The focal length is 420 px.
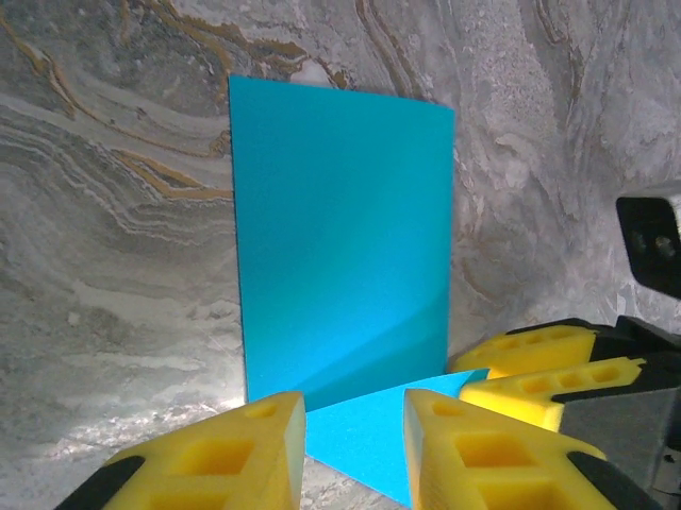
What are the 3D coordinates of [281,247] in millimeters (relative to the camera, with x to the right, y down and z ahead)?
(-20, -3, 129)

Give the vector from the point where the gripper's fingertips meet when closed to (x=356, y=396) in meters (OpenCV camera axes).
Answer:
(0.003, 0.019, 0.067)

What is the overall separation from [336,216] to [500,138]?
0.357 ft

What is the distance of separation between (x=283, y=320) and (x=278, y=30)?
0.09 m

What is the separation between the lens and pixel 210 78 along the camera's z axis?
108 millimetres

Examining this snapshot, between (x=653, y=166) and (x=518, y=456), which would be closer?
(x=518, y=456)

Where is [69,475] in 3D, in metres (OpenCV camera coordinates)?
(-0.066, 0.052, 0.098)

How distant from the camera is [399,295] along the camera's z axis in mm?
168

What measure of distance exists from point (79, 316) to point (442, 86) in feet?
0.49

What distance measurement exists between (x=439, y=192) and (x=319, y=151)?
65 mm

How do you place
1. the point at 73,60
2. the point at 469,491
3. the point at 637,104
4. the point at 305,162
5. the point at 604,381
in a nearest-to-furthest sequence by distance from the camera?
1. the point at 469,491
2. the point at 73,60
3. the point at 305,162
4. the point at 604,381
5. the point at 637,104

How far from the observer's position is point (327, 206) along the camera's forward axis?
0.455 feet

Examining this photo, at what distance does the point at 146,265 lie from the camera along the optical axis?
10.4cm

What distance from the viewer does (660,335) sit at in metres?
0.17

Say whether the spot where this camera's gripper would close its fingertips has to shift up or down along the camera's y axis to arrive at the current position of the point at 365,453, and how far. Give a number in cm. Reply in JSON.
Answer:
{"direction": "down", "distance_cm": 4.3}

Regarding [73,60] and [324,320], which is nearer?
[73,60]

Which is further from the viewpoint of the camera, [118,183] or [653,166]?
[653,166]

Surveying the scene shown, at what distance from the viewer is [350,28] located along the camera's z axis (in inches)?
5.32

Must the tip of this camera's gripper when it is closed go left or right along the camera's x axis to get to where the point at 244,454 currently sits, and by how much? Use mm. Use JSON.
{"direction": "left", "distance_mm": 19}

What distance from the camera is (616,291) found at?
14.05 inches

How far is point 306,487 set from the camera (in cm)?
14.9

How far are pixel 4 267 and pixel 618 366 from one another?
18.7 centimetres

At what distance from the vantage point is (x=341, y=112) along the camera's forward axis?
0.450 ft

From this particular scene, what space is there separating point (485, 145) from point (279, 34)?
114 millimetres

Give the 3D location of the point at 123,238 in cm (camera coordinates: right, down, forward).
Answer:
(-5.3, -0.4, 10.0)

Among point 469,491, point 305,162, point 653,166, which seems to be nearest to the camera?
point 469,491

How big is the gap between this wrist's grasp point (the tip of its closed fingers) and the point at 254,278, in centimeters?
5.1
